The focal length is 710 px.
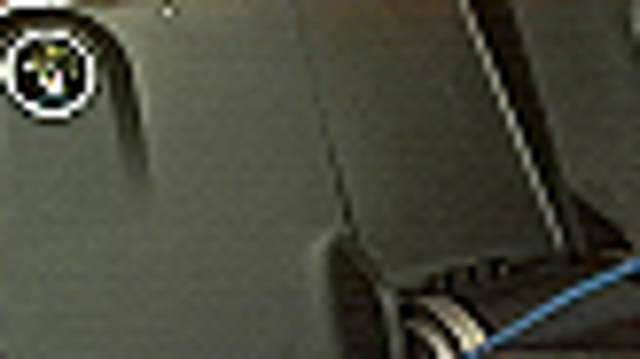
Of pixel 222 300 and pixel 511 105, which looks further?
pixel 511 105

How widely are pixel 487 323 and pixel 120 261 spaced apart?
0.221 metres

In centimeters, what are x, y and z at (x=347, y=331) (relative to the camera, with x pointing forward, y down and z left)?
(44.4, 9.5, -1.7)

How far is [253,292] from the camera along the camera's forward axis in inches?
17.63

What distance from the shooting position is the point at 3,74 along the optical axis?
43.4 centimetres

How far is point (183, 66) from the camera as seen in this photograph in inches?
18.82

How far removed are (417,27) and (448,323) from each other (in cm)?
29.0

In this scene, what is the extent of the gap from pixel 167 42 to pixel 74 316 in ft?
0.609

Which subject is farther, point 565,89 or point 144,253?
point 565,89

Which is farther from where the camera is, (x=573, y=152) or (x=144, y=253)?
(x=573, y=152)

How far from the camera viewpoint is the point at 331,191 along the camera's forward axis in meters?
0.480

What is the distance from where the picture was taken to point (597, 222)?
0.544 metres

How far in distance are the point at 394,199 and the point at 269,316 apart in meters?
0.138

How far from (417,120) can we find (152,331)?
0.259m

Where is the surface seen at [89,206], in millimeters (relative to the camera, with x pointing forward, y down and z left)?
(439, 17, 140)

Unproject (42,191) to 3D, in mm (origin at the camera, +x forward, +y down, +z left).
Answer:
(433, 7, 166)

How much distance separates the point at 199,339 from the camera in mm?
434

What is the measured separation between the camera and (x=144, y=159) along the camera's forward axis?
1.492ft

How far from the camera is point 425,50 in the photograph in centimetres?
58.8

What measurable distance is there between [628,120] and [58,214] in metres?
0.447

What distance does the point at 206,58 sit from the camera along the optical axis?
1.588 ft
